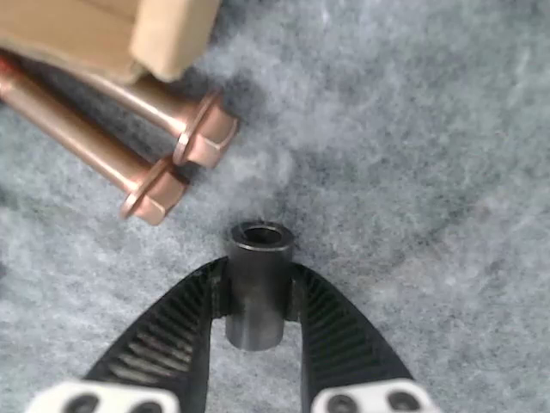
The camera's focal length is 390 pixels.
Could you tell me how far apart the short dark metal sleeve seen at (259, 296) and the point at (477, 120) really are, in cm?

7.5 cm

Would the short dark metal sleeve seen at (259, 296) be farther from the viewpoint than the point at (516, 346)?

no

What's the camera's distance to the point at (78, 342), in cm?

13.3 cm

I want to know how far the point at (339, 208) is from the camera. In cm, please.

11.4 cm

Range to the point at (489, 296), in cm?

12.4 cm

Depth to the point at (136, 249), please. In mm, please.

120 mm

